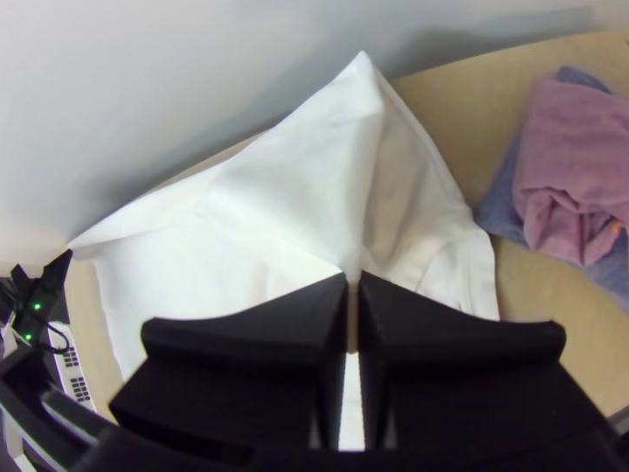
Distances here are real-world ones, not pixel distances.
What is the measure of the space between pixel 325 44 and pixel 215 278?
10.44 inches

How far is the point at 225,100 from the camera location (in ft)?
0.988

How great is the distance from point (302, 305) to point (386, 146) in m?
0.170

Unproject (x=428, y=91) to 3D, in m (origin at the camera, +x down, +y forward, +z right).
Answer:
(-0.125, 0.225, 0.097)

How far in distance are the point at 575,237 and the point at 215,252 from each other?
1.057ft

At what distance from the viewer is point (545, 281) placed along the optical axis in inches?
7.20

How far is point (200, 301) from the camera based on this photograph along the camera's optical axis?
12.77 inches

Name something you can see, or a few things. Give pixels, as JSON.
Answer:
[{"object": "t-shirt", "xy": [293, 193]}]

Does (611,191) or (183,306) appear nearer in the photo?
(611,191)

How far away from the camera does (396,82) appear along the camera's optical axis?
23.7 centimetres

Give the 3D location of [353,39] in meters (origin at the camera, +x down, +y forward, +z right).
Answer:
(-0.189, 0.245, 0.033)

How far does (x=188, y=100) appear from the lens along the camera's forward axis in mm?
283

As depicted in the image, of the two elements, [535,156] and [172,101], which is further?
[172,101]

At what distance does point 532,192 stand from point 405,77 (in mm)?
158

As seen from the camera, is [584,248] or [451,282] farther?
[451,282]

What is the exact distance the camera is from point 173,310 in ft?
1.147

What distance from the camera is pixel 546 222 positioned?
5.85 inches

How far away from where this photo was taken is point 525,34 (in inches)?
9.19
